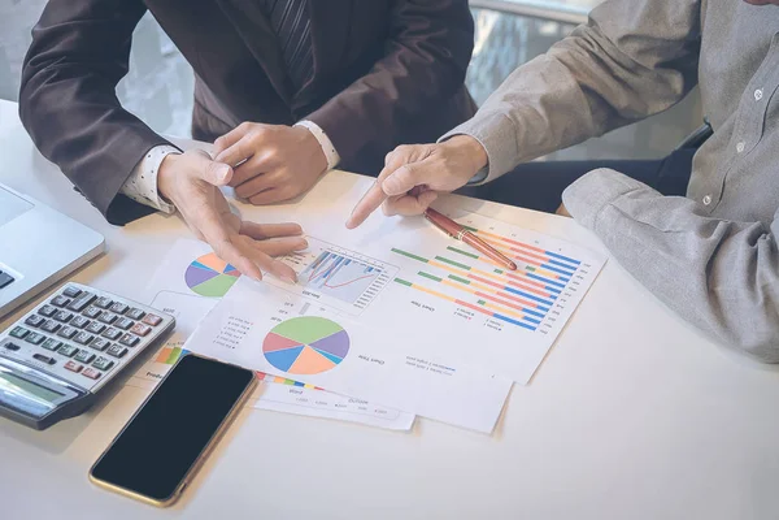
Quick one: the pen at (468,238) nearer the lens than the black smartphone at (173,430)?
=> No.
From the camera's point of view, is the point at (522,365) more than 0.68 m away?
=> Yes.
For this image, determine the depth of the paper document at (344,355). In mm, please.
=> 1039 mm.
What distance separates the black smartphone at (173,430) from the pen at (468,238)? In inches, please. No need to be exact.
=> 15 in.
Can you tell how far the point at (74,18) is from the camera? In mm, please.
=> 1354 mm.
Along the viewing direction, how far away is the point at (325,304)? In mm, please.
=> 1095 mm.
